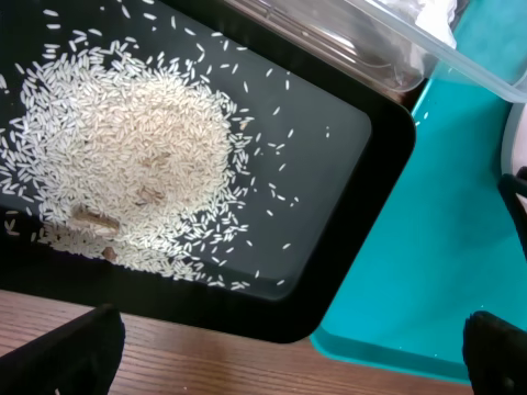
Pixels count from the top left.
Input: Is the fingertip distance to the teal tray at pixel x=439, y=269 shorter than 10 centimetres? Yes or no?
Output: no
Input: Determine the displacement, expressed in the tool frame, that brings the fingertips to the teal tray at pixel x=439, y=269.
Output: 13.7 centimetres right, 13.7 centimetres down, 20.3 centimetres forward
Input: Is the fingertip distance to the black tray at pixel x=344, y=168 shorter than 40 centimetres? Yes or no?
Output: yes
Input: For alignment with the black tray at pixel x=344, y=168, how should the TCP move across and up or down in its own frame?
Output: 3.7 centimetres right, 2.7 centimetres down
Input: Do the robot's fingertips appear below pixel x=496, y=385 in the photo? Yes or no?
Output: no
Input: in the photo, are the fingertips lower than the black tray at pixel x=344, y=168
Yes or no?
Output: yes
